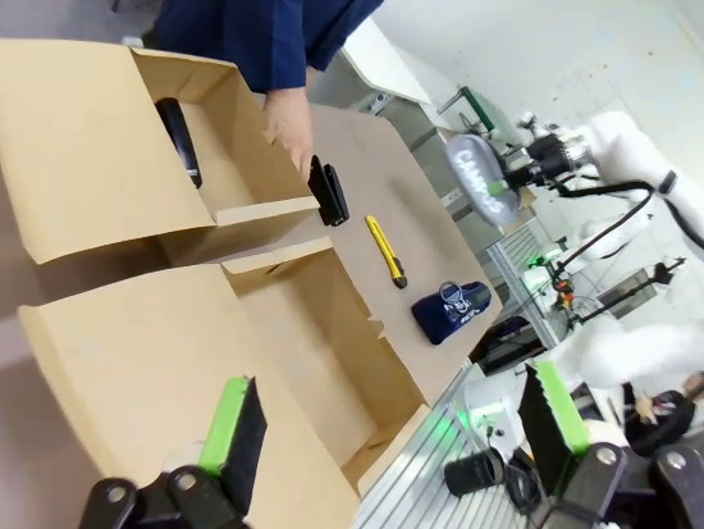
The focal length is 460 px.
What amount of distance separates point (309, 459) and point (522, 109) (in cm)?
350.4

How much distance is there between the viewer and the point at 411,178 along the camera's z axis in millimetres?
1101

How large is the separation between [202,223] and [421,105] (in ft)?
5.492

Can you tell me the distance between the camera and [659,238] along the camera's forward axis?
9.472 ft

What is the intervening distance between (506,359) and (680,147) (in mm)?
2144

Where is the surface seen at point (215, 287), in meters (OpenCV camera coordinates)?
(-0.113, 0.019, 0.374)

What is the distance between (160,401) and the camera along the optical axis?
10.49 inches

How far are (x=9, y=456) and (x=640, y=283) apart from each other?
2739 millimetres

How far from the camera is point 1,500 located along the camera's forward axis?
23.3cm

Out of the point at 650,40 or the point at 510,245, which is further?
the point at 650,40

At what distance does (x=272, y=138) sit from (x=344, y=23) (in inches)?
14.26

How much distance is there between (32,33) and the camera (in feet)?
4.035

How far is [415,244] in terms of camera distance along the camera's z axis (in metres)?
0.931

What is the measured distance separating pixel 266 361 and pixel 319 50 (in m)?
0.683

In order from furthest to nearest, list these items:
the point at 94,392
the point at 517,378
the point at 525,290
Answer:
the point at 525,290, the point at 517,378, the point at 94,392

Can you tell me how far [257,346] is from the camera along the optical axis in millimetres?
375

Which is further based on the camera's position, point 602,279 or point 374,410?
point 602,279

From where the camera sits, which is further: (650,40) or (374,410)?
(650,40)

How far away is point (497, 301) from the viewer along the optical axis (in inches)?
44.97

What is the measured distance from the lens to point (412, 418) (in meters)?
0.501

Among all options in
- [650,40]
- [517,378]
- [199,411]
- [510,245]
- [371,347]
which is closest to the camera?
[199,411]

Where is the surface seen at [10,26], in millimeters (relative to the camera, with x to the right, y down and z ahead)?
(-1214, -831, 1160)

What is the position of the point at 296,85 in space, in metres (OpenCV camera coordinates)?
(-0.079, -0.250, 0.614)
